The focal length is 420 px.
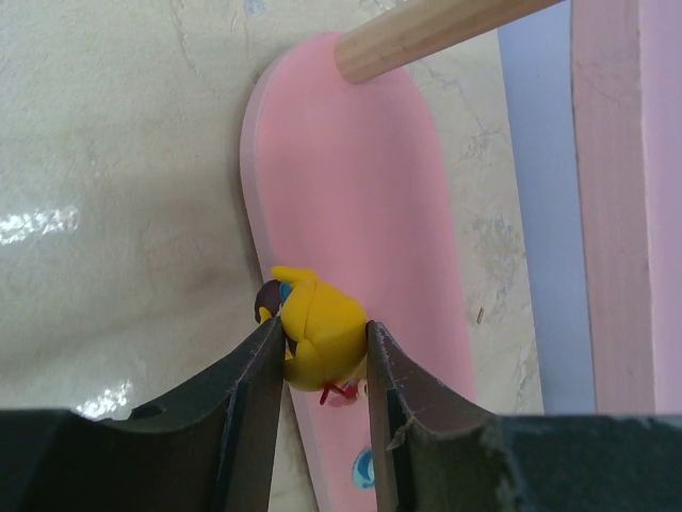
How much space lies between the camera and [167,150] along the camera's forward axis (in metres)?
0.209

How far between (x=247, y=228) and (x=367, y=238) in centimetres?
7.8

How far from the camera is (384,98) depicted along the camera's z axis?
0.930ft

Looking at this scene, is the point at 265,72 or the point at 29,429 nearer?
the point at 29,429

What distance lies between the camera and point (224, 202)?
231mm

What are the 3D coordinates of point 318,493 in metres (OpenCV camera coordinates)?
(-0.019, 0.146, 0.258)

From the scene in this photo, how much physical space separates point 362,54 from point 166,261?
158 mm

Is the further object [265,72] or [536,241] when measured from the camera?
[536,241]

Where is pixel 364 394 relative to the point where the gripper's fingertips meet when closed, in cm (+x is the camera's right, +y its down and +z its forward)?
(1.9, 6.3, 12.1)

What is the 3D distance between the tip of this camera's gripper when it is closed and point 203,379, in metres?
0.062

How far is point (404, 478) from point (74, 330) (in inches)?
6.88

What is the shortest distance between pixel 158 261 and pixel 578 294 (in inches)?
20.20

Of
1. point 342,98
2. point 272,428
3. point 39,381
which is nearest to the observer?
point 272,428

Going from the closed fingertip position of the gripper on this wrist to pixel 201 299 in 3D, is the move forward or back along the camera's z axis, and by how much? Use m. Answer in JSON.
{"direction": "forward", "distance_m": 0.074}

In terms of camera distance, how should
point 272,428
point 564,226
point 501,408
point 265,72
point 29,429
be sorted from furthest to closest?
point 564,226
point 501,408
point 265,72
point 272,428
point 29,429

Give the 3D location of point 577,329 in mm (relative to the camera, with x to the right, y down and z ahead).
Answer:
(305, 92, 548)

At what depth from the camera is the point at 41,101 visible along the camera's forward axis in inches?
6.76

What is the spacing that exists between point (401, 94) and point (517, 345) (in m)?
0.352

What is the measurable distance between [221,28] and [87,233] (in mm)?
134

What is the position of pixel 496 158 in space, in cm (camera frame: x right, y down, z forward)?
(16.7, -11.4, 46.6)

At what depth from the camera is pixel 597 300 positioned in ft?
0.378

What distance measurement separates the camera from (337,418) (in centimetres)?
25.4

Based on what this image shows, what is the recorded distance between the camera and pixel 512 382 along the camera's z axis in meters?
0.499

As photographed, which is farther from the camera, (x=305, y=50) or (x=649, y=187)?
(x=305, y=50)

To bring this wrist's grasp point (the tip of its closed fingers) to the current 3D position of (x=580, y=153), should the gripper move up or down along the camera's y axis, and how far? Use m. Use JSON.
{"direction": "up", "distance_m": 0.053}

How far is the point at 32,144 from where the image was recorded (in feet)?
0.557

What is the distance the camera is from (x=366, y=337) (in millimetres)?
142
